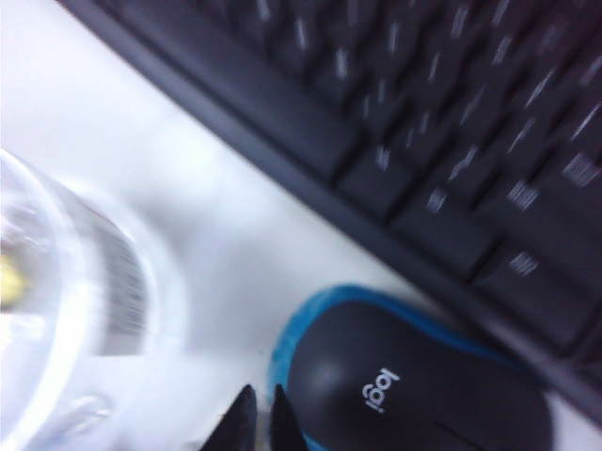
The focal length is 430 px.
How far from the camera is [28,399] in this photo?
0.15m

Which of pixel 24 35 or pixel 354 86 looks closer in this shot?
pixel 354 86

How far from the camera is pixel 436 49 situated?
0.16 metres

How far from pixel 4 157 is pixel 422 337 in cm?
12.4

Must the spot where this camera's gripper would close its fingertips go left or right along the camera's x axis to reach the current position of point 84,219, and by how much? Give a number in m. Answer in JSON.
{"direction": "left", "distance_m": 0.049}

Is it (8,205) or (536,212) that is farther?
(8,205)

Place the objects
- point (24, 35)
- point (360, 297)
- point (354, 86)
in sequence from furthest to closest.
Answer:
point (24, 35) → point (354, 86) → point (360, 297)

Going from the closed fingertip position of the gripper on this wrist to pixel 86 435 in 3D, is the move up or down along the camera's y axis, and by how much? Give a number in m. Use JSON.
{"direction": "down", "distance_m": 0.037}

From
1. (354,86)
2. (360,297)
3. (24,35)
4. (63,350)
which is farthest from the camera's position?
(24,35)

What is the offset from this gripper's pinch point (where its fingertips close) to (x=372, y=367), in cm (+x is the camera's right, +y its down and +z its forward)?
(2.8, 0.4, 2.7)

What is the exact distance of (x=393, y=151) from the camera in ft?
0.51

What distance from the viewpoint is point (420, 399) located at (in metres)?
0.12

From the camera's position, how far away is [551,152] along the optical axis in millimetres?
151

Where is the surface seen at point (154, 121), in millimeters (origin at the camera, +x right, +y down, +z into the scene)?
(-64, -43, 182)

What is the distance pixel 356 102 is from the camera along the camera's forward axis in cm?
15.9

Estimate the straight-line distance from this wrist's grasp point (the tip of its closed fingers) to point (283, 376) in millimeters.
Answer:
38

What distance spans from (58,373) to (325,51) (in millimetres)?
135

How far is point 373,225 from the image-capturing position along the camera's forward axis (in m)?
0.15

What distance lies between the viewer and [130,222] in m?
0.17

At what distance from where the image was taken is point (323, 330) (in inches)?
5.21

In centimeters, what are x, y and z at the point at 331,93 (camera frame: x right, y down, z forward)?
(0.9, -4.9, 16.0)

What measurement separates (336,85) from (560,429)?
0.15 metres

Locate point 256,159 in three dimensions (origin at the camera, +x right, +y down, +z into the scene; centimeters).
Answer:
(-2.0, -2.5, 16.7)

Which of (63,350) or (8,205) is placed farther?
(8,205)

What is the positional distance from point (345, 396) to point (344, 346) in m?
0.01

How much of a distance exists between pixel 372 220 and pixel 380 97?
0.151 feet

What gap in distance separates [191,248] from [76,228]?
0.204ft
